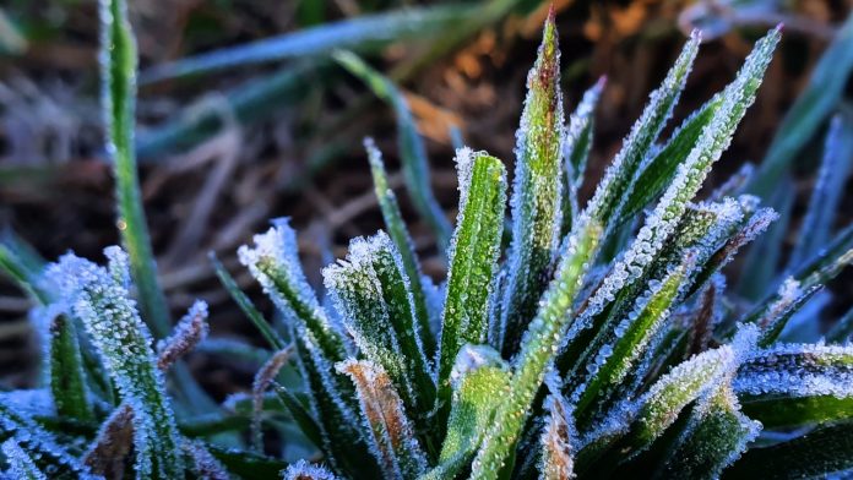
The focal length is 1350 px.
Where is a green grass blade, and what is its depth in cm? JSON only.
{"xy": [678, 192], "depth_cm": 19.6}
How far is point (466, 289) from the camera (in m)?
0.20
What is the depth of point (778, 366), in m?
0.21
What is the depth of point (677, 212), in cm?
19.7
